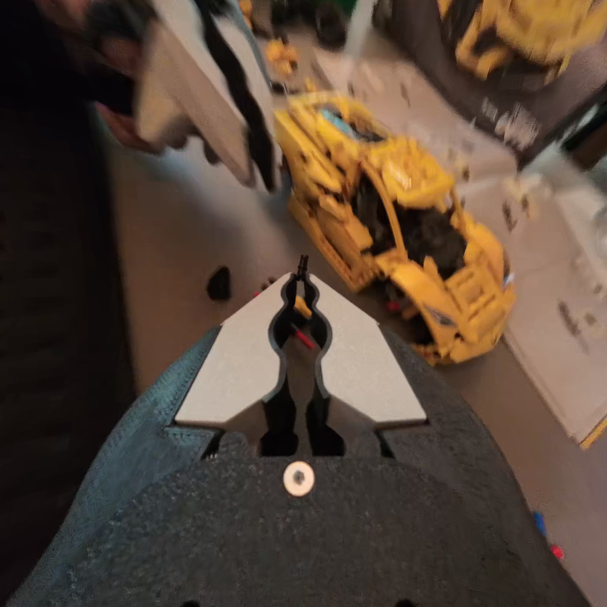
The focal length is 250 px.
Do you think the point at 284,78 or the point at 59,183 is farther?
the point at 284,78

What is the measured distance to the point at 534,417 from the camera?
208 mm

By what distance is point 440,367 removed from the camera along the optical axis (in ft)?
0.674

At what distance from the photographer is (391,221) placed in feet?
0.578

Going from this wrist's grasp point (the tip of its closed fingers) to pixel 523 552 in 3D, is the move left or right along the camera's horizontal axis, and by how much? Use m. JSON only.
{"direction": "right", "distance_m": 0.038}

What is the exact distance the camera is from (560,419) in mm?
214

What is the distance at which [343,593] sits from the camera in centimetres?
3.7

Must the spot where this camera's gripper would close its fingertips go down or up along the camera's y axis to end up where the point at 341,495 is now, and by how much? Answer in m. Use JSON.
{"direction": "down", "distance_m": 0.051}

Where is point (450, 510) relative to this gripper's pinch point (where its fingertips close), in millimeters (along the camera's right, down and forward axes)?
(27, 52, -107)

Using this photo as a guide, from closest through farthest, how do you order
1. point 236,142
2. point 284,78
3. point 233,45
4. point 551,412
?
point 236,142 < point 233,45 < point 551,412 < point 284,78

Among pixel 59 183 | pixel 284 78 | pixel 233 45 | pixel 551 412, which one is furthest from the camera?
pixel 284 78

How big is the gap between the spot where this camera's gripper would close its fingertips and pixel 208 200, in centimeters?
12.4

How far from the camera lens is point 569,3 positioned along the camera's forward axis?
29.1 centimetres

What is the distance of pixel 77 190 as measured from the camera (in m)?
0.171

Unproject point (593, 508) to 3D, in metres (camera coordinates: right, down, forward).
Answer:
(0.214, 0.151, 0.188)

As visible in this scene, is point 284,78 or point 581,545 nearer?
point 581,545

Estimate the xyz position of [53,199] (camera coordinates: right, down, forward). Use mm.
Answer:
(-159, -66, 162)

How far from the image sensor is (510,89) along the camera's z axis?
355mm

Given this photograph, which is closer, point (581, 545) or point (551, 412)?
point (581, 545)

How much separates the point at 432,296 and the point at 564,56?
39.7cm

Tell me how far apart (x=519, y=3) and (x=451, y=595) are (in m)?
0.564

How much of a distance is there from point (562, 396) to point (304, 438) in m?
0.237

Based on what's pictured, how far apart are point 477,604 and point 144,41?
194 mm

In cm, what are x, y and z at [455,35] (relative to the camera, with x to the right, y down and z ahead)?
(22.7, -40.0, 38.0)

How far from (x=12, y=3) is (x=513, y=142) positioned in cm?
53.4

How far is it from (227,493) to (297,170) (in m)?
0.212

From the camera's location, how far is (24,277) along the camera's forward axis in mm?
139
